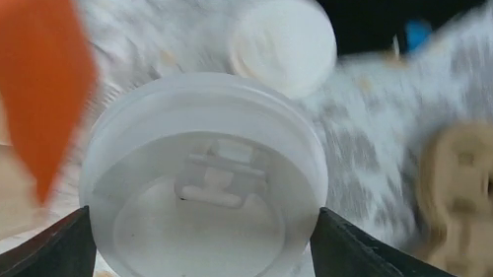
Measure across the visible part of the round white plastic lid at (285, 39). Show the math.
True size ~ 8.6 cm
Opposite edges: (238, 19), (335, 61)
Apparent size = sqrt((335 - 238)**2 + (61 - 19)**2) = 106 px
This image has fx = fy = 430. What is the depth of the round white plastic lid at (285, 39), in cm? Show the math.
Distance from the camera = focal length * true size / apparent size = 430 * 8.6 / 106 = 34.9 cm
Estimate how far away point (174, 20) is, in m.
0.472
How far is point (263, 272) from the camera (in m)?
0.148
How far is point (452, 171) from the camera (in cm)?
38.3
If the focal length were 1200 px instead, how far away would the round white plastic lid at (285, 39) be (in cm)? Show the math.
Distance from the camera = focal length * true size / apparent size = 1200 * 8.6 / 106 = 97.4 cm
